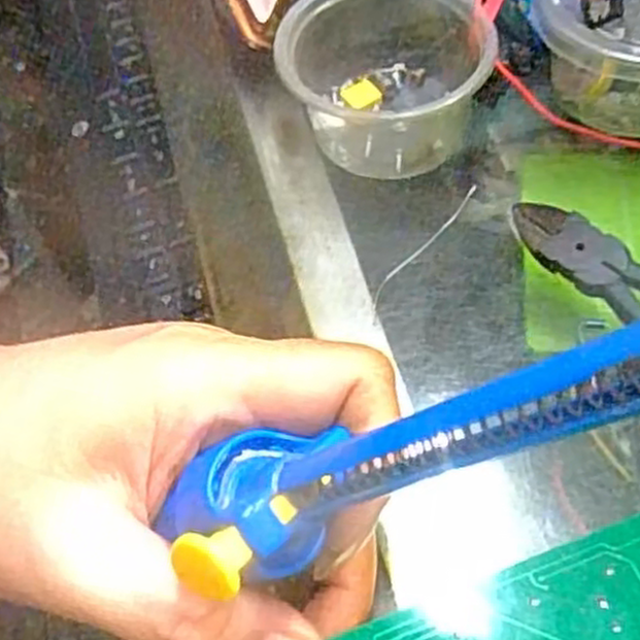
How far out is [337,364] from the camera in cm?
19.2

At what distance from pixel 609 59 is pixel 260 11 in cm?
13.9

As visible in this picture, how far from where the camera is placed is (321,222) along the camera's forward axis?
309mm

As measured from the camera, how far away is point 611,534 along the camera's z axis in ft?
0.69

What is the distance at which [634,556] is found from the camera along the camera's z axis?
0.675 ft

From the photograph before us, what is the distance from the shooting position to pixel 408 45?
338 mm

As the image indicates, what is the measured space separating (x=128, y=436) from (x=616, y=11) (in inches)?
8.64

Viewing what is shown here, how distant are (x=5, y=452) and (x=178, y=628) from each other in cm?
5.6

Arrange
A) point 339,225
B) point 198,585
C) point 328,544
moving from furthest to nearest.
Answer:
point 339,225
point 328,544
point 198,585

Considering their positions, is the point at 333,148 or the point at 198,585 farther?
the point at 333,148

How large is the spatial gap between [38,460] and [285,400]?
57mm

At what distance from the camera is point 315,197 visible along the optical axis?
0.32 meters

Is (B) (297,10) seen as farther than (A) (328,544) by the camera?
Yes

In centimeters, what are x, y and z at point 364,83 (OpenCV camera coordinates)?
(1.8, -9.4, 33.2)

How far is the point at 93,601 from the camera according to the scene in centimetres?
18.5

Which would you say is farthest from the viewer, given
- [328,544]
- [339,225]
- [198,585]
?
[339,225]

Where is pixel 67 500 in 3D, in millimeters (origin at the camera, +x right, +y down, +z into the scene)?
(-57, 41, 188)

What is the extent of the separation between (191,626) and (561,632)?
0.299ft

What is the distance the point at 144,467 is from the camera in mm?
192

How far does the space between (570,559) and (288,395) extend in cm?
8.7

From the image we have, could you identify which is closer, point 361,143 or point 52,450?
point 52,450

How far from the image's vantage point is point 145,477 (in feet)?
0.63

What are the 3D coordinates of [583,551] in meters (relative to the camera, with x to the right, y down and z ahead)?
(0.070, 0.061, 0.207)
